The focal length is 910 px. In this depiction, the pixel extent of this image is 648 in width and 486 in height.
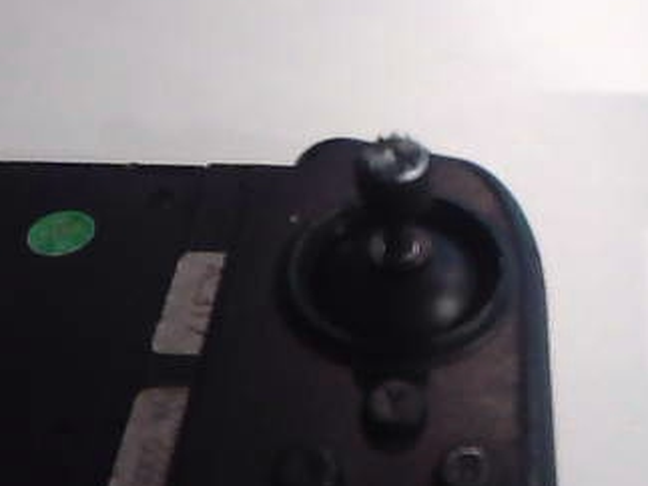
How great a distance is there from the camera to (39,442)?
12.2 centimetres

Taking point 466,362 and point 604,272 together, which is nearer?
point 466,362

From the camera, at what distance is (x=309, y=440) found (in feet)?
0.34

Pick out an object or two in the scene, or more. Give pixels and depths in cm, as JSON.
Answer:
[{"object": "twin stick", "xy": [392, 191], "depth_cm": 10.9}]

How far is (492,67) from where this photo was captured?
7.89 inches

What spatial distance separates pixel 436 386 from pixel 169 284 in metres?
0.05

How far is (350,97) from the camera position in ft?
0.65

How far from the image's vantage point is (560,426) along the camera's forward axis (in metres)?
0.15

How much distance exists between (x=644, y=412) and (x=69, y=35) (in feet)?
0.50

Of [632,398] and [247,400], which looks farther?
[632,398]

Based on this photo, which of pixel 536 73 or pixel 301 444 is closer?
pixel 301 444

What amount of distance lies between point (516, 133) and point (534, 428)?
0.321ft

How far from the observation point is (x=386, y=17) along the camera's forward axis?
21.4cm

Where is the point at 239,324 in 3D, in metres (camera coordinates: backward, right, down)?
(-0.119, -0.011, 0.010)

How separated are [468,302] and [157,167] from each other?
65mm

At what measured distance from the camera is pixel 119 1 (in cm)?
22.6

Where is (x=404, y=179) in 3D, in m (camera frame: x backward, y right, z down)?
(-0.108, 0.009, -0.007)

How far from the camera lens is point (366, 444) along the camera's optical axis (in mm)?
102
